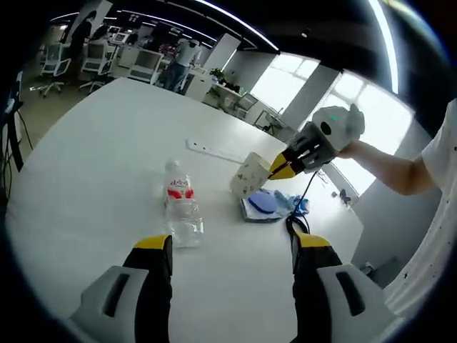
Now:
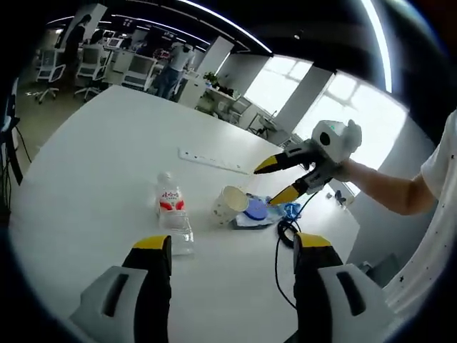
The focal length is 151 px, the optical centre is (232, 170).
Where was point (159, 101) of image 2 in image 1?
[166, 93]
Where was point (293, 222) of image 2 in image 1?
[301, 217]
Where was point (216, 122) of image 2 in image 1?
[223, 116]
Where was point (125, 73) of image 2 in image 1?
[131, 68]
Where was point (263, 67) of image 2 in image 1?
[270, 65]
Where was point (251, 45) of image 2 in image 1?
[258, 42]
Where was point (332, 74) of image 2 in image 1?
[339, 73]
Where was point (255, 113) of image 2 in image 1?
[262, 110]
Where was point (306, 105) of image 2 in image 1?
[313, 103]
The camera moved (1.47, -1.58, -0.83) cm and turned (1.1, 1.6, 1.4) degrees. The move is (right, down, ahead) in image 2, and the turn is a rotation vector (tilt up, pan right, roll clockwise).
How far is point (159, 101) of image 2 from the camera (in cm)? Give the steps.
Same point in image 1: (166, 93)
Lens distortion: too large to triangulate
Depth by eye ≈ 74.3 cm
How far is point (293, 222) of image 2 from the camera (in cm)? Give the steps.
Same point in image 1: (301, 217)
Lens distortion: too large to triangulate
Depth by eye ≈ 51.6 cm
